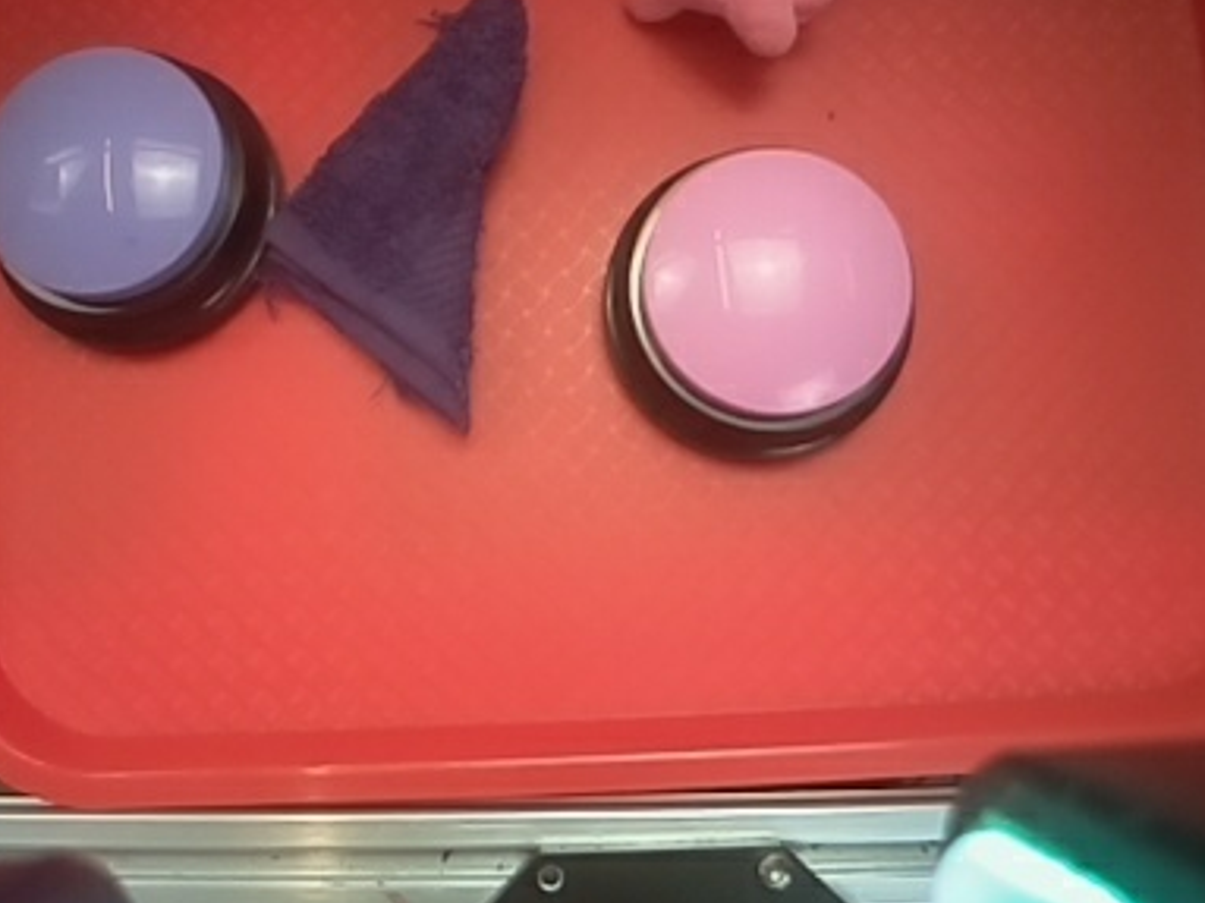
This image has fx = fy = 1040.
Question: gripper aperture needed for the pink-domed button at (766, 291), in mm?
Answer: 76

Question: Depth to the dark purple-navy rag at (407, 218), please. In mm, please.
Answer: 291

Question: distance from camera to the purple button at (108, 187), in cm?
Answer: 28

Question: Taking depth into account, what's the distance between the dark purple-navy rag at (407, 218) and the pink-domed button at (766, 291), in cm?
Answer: 10

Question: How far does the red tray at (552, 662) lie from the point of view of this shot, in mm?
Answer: 298

